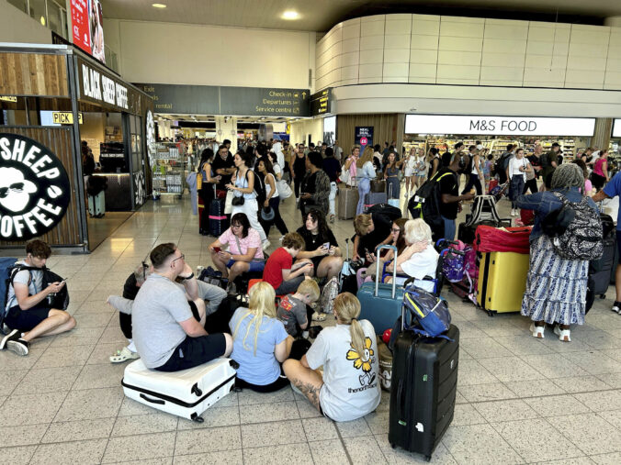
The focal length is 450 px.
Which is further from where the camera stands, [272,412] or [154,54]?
[154,54]

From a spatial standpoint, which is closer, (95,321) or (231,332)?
(231,332)

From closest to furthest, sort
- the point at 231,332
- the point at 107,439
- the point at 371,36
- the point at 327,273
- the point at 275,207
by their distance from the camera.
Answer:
the point at 107,439 → the point at 231,332 → the point at 327,273 → the point at 275,207 → the point at 371,36

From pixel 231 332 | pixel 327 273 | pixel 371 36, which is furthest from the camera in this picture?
pixel 371 36

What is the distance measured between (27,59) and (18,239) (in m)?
2.86

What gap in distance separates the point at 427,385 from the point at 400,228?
2.61 m

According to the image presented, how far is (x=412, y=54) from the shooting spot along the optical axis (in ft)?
59.8

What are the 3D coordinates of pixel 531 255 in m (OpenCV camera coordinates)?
(2.37, 0.25, 4.79)

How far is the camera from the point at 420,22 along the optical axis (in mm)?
18047

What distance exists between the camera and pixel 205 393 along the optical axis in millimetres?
3258

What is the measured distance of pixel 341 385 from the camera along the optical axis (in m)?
3.11

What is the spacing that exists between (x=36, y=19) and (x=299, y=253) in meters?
10.4

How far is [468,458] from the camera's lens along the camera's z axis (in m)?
2.91

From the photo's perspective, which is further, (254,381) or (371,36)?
(371,36)

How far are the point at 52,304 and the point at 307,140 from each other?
861 inches

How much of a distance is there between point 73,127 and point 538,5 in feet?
65.5

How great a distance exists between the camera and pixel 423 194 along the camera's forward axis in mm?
6379

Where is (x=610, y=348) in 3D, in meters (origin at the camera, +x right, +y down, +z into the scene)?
(3.08, 1.20, 4.57)

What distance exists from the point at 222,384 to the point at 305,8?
1919 centimetres

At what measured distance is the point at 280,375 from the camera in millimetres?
3637

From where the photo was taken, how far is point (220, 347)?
3459 millimetres

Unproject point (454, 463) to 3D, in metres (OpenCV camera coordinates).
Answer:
(0.92, 1.48, 2.85)

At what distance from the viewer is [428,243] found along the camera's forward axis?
4.69 metres
